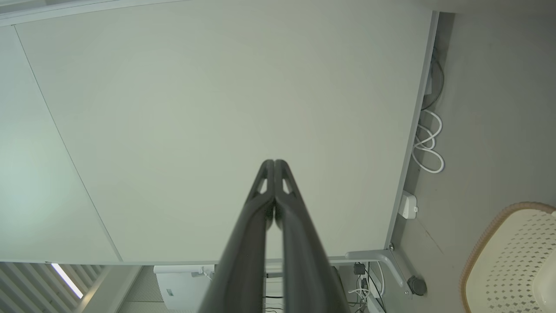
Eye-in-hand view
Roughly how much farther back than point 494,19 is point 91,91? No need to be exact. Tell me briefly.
Around 16 cm, I think.
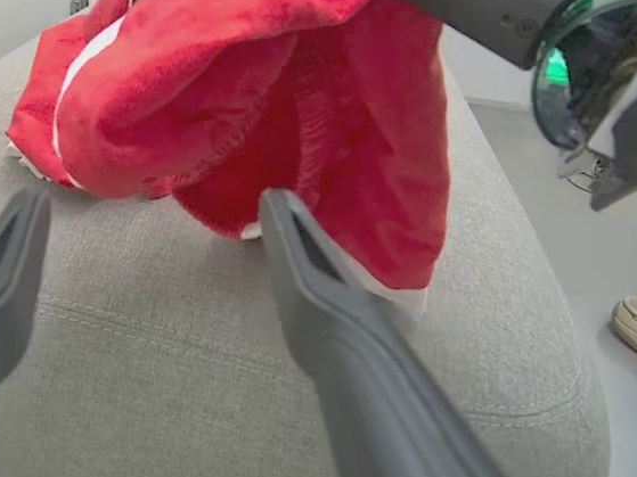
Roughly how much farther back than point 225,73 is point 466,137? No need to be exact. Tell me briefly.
Around 40 cm, I think.
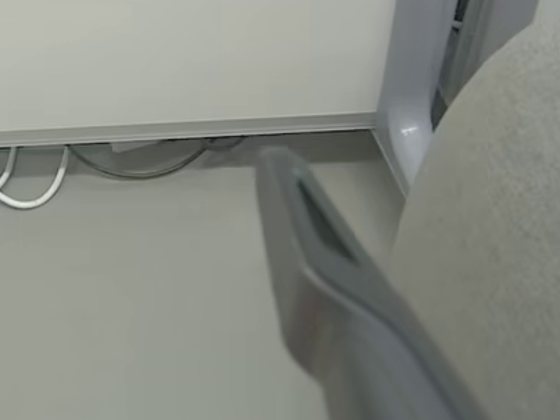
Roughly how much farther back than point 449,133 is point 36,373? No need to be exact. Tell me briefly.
Around 17 cm, I think.
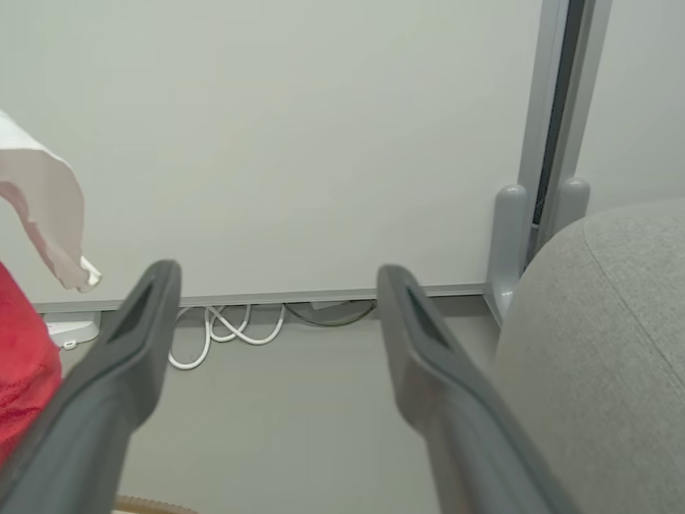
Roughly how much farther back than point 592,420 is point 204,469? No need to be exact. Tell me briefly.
Around 29 cm, I think.
